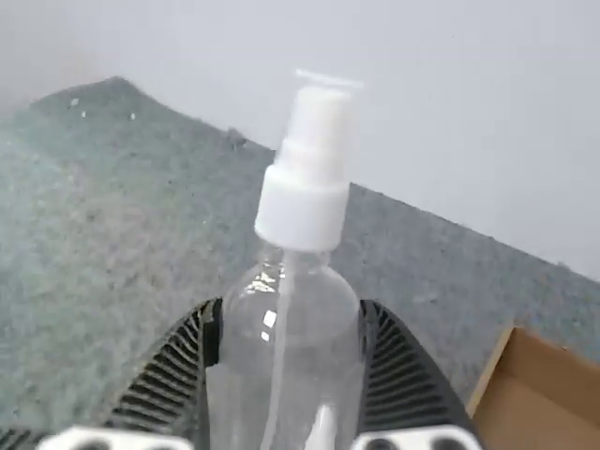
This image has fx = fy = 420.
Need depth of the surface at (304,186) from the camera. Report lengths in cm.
10.3 cm or so.
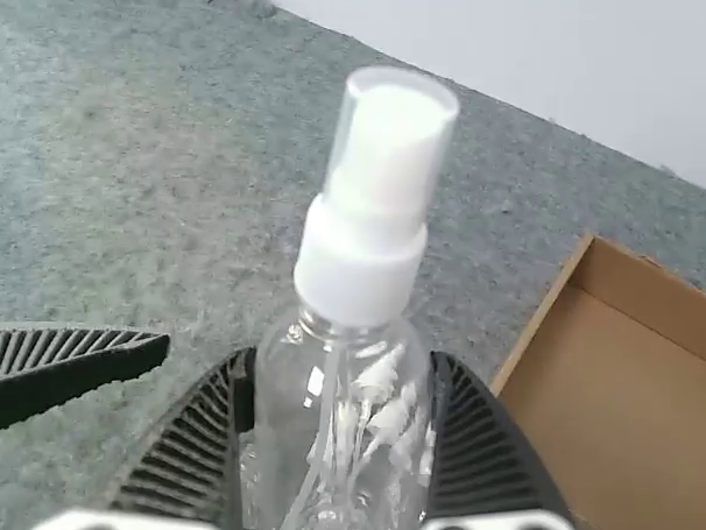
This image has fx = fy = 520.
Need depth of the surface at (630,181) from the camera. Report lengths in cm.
44.1 cm or so.
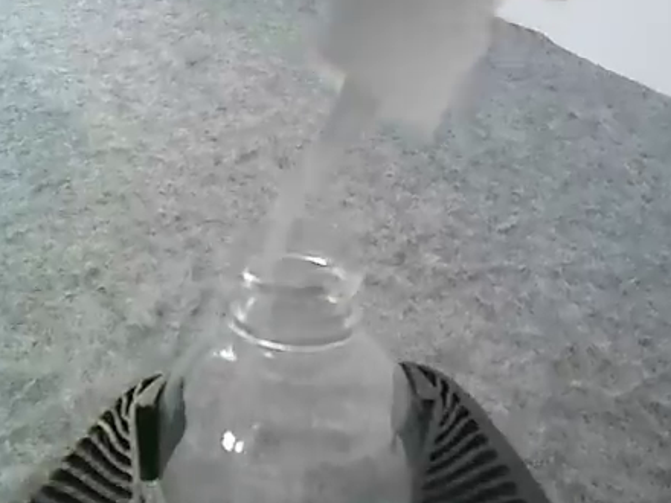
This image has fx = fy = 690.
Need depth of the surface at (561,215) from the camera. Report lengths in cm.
35.3 cm or so.
